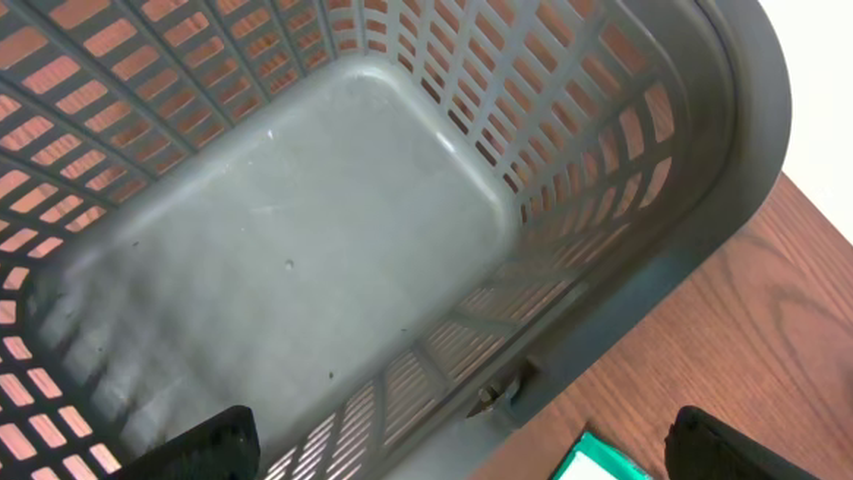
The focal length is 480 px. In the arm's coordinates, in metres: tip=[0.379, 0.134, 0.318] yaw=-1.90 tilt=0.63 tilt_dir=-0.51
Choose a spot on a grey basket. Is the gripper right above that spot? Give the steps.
Grey basket: at (619, 133)
Where the gripper would land: (410, 363)
Gap right in the picture ≈ 0.119 m
Gap up in the picture ≈ 0.144 m
Picture right, in the arm's axes = (cos(yaw), sin(yaw)) = (cos(-1.90), sin(-1.90)) = (-0.323, -0.946)
Picture up, in the arm's axes = (-sin(yaw), cos(yaw)) = (0.946, -0.323)
Move = gap right · picture right + gap up · picture up = 0.119 · (-0.323, -0.946) + 0.144 · (0.946, -0.323) = (0.098, -0.159) m
New position = tip + move = (0.379, 0.134) + (0.098, -0.159) = (0.477, -0.025) m
Distance to move = √(0.098² + (-0.159)²) = 0.187 m
Lined up (within 0.02 m)? 0.187 ≥ 0.02, so no
